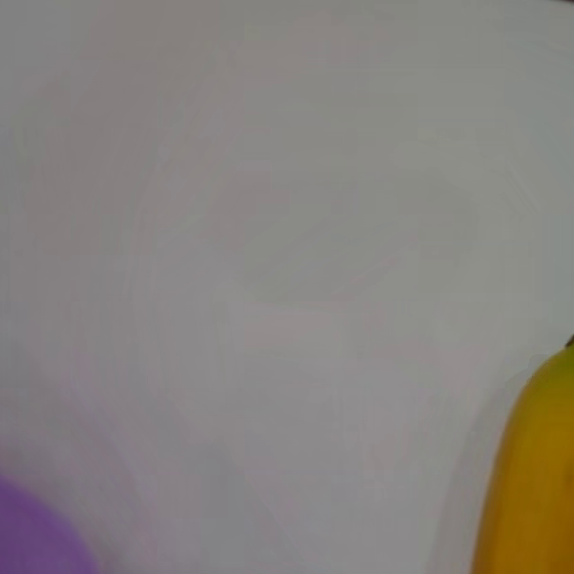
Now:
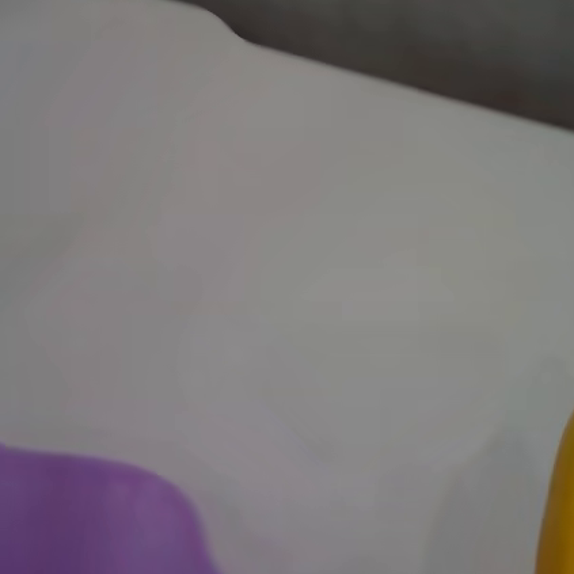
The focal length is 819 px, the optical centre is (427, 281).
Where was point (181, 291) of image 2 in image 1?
[3, 186]
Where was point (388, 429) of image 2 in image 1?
[223, 312]
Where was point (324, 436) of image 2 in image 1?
[157, 324]
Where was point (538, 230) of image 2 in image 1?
[384, 92]
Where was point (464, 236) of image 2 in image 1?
[307, 105]
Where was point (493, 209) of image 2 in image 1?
[338, 73]
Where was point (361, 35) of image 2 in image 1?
out of view
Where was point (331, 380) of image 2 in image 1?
[164, 267]
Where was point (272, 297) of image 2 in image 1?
[101, 186]
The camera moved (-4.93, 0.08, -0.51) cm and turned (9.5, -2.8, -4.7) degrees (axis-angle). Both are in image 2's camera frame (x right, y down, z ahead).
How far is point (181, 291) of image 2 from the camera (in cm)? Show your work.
Same point in image 1: (3, 186)
Lens distortion: too large to triangulate
Estimated depth ≈ 35.7 cm
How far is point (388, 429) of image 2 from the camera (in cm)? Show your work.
Same point in image 1: (223, 312)
Lens distortion: small
With the camera's turn undone = (223, 312) rotated by (-9.5, 2.8, 4.7) degrees = (254, 433)
Parallax in x = 254 − 388 = -134 px
Pixels from centre = 254 − 427 = -173 px
Depth = (focal length × move right − pixels from centre × move ahead) ÷ parallax = (819 × (-4.93) − (-173) × (-0.51)) ÷ (-134) = (-4037.67 − 88.23) ÷ (-134) = -4125.9 ÷ (-134) = 30.8 cm
